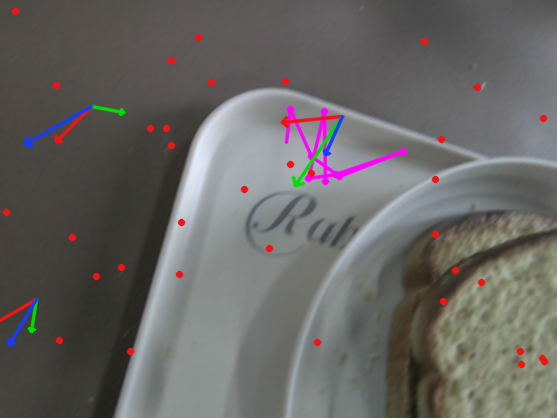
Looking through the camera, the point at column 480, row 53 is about 23cm away.
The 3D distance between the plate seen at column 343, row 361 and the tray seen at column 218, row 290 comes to 5cm.
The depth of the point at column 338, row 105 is 21cm.
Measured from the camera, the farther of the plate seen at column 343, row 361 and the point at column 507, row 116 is the point at column 507, row 116.
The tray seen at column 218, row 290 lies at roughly 18cm from the camera.
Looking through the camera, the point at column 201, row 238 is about 19cm away.
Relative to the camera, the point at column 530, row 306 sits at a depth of 17cm.
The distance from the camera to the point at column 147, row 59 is 19cm.
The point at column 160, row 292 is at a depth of 18cm.
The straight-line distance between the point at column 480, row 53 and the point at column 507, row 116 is 3cm.
